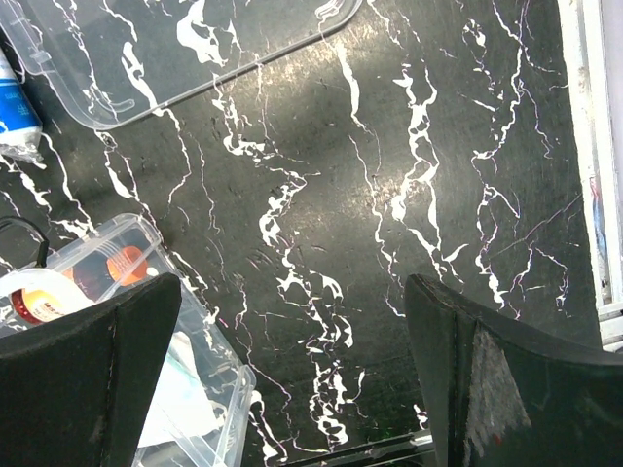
range delta the spot at pixel (255, 451) minus the spot at pixel (295, 217): 10.1 centimetres
range delta the spot at pixel (163, 35) minus the spot at pixel (441, 390): 15.6 centimetres
the spot at pixel (123, 62) range from camera: 27.3 centimetres
the spot at pixel (242, 141) range from camera: 29.2 centimetres
depth reading for the spot at pixel (295, 15): 26.0 centimetres
the spot at pixel (441, 390) distance from the spot at pixel (163, 35): 28.1 centimetres
